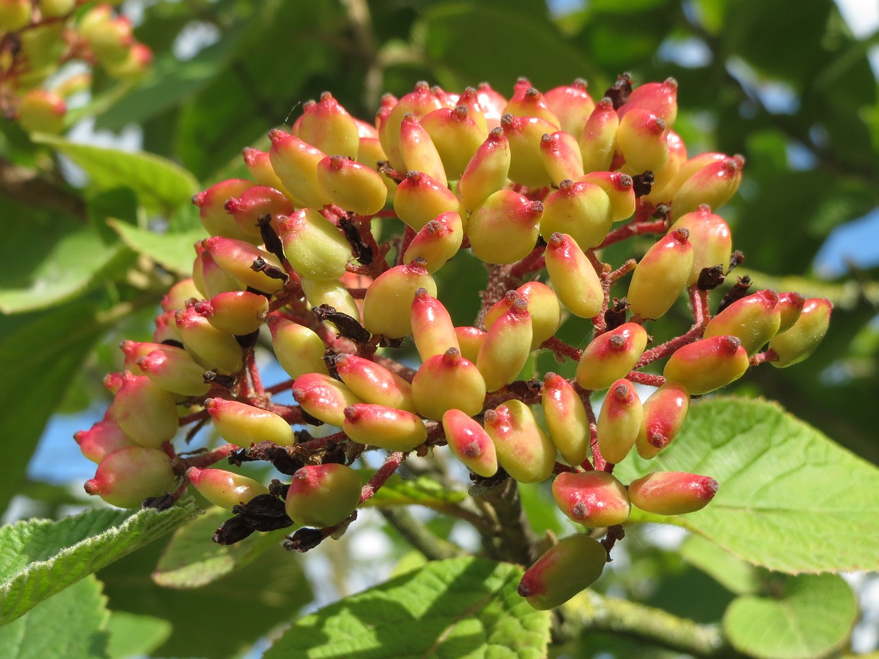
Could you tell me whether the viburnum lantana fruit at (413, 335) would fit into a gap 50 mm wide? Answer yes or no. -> No
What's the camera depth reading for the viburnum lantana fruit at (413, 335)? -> 117 mm
